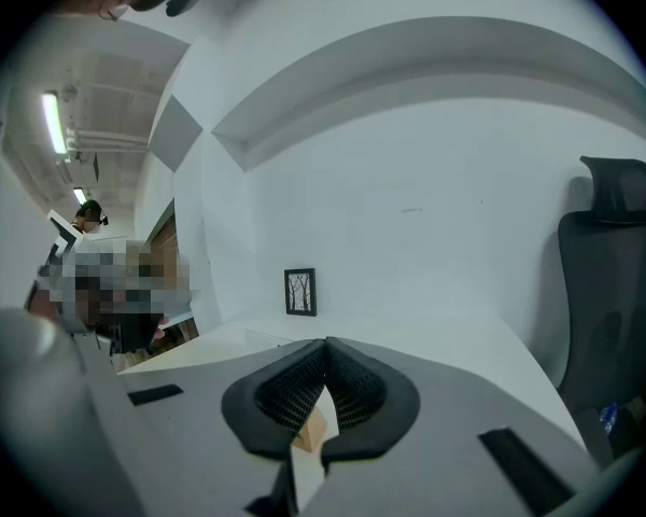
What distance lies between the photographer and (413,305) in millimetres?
390

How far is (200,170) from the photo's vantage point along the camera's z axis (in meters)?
0.460

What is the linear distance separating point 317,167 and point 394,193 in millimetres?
246

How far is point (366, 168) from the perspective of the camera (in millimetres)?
396

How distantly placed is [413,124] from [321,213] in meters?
0.358

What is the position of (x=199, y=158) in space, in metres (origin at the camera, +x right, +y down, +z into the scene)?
(-0.453, -0.364, 0.463)

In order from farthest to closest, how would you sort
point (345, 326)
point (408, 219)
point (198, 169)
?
point (198, 169), point (345, 326), point (408, 219)

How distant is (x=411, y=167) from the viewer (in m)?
0.344

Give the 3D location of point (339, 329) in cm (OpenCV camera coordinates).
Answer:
(4.5, 19.2, 41.9)

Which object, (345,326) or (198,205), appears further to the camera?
(198,205)

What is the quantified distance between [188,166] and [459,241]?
97.4cm

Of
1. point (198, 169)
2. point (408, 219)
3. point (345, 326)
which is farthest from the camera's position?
point (198, 169)

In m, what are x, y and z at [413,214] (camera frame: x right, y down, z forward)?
(0.223, -0.108, 0.362)

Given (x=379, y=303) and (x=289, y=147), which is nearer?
(x=379, y=303)

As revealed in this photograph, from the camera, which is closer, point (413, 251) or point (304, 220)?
point (413, 251)

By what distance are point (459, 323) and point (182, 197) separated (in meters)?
1.095

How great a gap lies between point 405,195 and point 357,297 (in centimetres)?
30.8

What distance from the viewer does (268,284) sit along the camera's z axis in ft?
2.081

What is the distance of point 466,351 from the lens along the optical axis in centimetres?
23.0

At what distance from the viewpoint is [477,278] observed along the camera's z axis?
0.305 metres

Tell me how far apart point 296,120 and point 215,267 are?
1.909 feet

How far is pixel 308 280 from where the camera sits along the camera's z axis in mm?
518

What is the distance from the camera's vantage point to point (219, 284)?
509 mm
